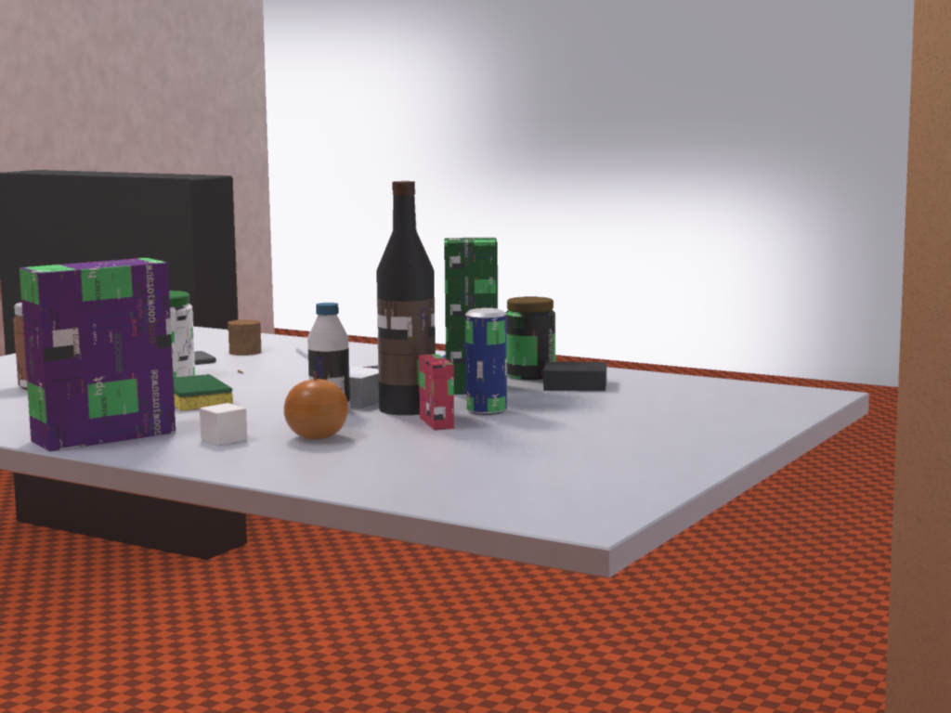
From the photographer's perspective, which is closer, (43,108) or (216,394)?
(216,394)

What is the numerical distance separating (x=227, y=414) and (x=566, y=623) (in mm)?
1939

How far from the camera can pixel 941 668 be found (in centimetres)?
261.3

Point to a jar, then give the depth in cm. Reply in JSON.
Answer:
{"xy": [529, 336], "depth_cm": 215.3}

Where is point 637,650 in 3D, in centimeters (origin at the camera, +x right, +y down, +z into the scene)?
(36.9, 66.8, 340.0)

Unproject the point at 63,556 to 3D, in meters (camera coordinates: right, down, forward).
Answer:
(-1.136, 0.552, 4.123)

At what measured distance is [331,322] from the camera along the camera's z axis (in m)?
1.939

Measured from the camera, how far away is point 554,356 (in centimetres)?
218.4

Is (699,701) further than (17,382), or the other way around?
(699,701)

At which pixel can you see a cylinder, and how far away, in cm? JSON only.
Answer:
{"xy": [244, 337], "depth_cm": 238.6}

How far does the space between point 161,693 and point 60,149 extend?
10.239ft

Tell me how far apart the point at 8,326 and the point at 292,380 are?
7.912 ft

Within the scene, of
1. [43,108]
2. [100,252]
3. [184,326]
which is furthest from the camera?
[43,108]

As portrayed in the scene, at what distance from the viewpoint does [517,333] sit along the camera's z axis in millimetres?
2157

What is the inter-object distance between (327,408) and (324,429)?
0.085ft

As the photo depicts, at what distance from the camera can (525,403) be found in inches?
79.27

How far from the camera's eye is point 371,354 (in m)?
2.393

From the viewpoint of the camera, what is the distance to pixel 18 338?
83.43 inches

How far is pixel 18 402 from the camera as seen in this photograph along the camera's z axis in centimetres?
205.3
